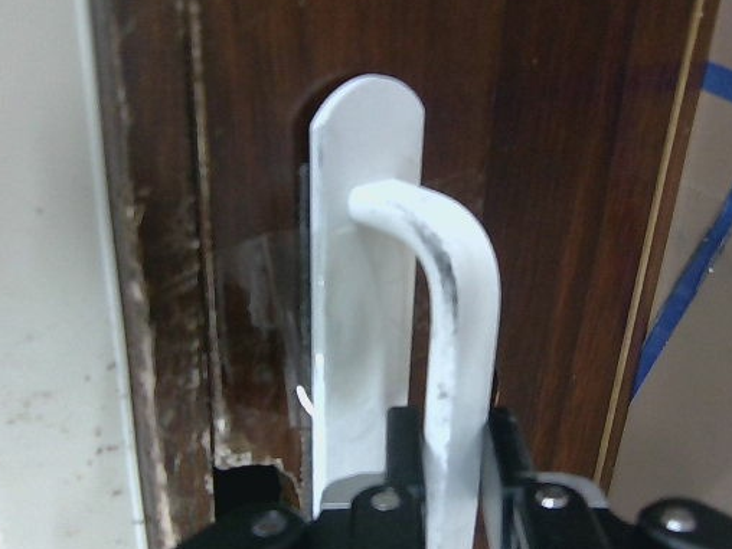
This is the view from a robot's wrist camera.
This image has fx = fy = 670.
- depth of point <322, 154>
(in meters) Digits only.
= 0.129
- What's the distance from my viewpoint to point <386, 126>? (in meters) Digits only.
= 0.138
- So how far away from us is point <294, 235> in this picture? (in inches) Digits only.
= 5.3
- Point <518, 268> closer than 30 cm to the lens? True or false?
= true
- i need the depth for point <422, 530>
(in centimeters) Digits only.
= 10.3
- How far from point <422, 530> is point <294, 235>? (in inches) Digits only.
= 2.4
